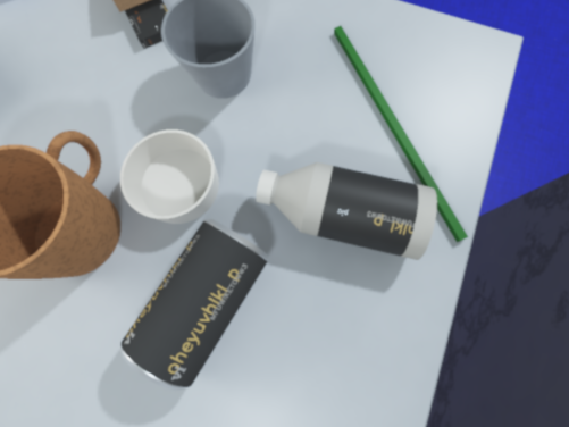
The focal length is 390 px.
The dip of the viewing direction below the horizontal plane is 77°.
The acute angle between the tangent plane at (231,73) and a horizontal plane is 80°.
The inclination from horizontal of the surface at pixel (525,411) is 90°.
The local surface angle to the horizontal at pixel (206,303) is 25°.
